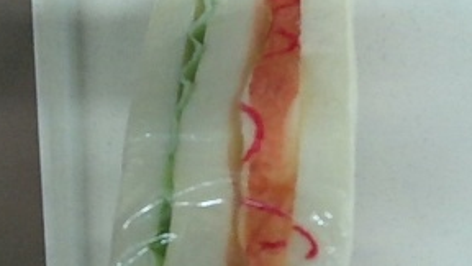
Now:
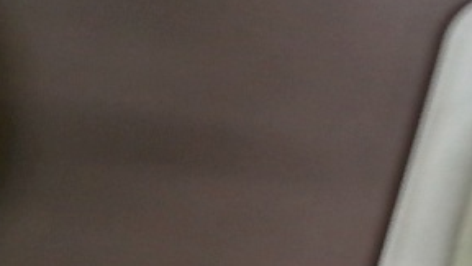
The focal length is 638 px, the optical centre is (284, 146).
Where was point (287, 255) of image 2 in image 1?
out of view
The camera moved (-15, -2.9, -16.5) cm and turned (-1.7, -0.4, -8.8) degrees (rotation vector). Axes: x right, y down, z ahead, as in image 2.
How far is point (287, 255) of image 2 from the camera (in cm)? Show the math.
Same point in image 1: out of view, so can't triangulate
Estimated depth ~ 41.3 cm
